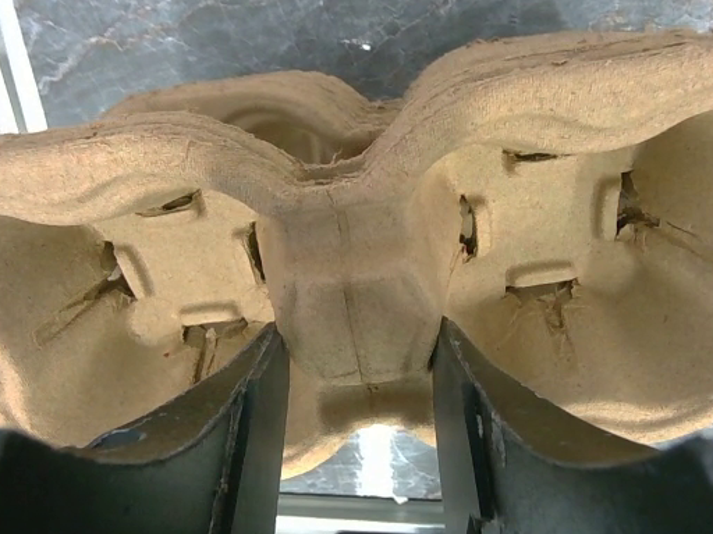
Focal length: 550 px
Query: Let me know the depth of the spot at x=110, y=262. Answer in centimeters. Leave out the unit.
Result: 17.6
Query: Can you tell how far the spot at x=112, y=378 is from the camera (centimeters)? Leave out the unit.
Result: 17.6
Query: So how far away from us is the spot at x=141, y=63 in this picture (centimeters)? Leave out the unit.
Result: 26.5
Query: is the spot at x=712, y=104 closer than 8 cm to the camera
True or false?
Result: false
Query: Depth order question: does the spot at x=290, y=221 come after the spot at x=567, y=193 going away from the camera? True or false?
Result: false
Query: How far off is the spot at x=171, y=438 from whoever took this picture (centimeters)? Leave out the unit.
Result: 7.3
